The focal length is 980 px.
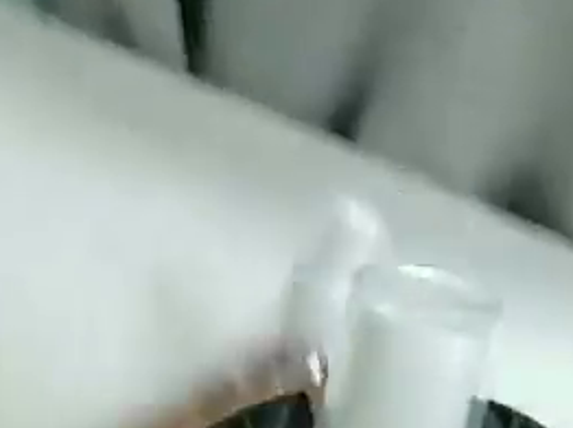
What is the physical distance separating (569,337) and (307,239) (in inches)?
5.34

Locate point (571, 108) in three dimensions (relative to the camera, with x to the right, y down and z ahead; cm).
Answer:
(13.2, -5.0, 44.8)

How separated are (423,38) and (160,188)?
14.7 centimetres

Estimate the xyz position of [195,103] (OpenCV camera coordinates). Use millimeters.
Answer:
(-48, -59, 547)

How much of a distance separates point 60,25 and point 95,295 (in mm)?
205

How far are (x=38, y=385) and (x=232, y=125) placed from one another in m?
0.191

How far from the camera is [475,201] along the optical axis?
50.8 cm

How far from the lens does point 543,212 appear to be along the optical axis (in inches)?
19.56

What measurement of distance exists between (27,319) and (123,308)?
38 mm

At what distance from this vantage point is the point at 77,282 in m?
0.443

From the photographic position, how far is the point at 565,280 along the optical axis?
485 mm

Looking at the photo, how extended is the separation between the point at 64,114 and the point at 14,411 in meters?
0.183

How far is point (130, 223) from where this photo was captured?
1.554 feet

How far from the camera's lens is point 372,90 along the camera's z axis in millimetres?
499

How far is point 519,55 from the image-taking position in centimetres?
44.0

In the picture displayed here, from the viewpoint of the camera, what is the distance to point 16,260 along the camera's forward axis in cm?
44.8

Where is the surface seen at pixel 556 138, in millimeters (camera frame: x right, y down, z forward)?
(129, -37, 462)

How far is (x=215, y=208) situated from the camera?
19.23 inches
